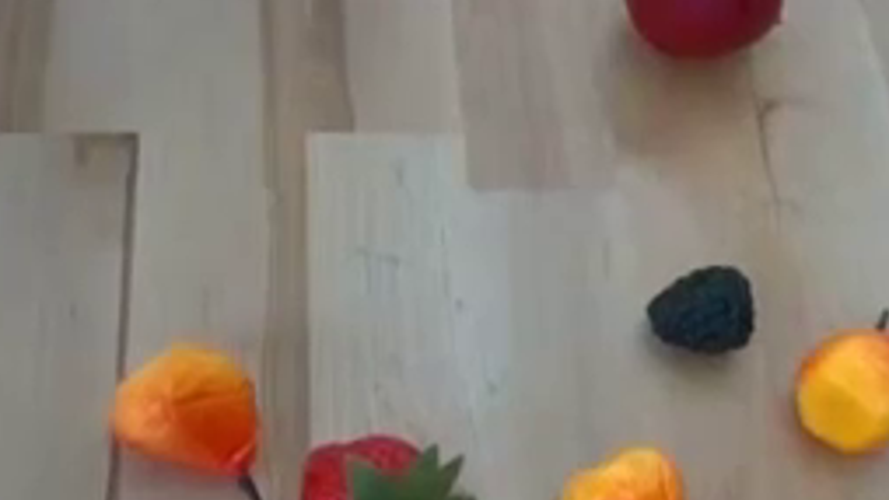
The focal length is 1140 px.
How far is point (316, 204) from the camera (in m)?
0.300
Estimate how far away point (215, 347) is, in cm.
27.8
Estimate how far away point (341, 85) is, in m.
0.319
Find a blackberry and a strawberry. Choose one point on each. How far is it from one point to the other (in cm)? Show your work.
Blackberry: at (701, 312), depth ~ 28.5 cm
Strawberry: at (376, 498), depth ~ 23.6 cm
Offset across the image ~ 8.4 cm
Depth offset = 28.5 - 23.6 = 4.9 cm
Distance = sqrt(offset across the image**2 + depth offset**2) = sqrt(8.4**2 + 4.9**2) = 9.7 cm
